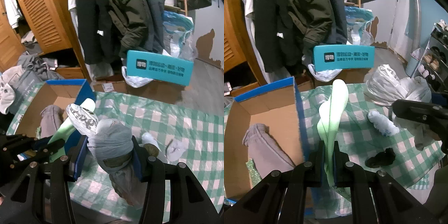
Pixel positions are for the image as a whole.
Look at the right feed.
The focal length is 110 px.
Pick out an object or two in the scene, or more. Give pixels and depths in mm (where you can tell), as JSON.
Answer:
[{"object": "shoe rack", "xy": [439, 55]}, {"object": "grey garment", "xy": [267, 146], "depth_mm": 216}, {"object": "teal box", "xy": [343, 58], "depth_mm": 495}, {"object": "black cloth", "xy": [381, 158], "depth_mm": 233}, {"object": "open cardboard box", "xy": [298, 124], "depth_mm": 180}, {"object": "pale green foam sheet", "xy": [334, 110], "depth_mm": 125}]

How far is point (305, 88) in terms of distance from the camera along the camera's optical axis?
2.319ft

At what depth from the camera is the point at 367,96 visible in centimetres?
10.2

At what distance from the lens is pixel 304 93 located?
35.3 centimetres

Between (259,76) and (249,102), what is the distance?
50.0 cm

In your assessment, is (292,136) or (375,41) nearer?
(292,136)

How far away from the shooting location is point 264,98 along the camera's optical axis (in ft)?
0.892

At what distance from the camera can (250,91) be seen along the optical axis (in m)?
0.228

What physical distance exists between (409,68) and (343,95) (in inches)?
57.24

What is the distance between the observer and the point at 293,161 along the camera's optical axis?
244 millimetres

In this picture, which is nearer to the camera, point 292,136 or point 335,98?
point 335,98

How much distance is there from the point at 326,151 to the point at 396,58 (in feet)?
6.078

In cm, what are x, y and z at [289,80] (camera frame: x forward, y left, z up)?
(25.2, 12.2, 8.6)

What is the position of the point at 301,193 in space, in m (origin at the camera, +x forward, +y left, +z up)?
(0.046, 0.019, -0.048)

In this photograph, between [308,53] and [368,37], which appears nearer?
[308,53]

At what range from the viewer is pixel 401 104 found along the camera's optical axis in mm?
88

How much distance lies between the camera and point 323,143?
10.8 cm

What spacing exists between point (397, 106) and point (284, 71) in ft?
2.711
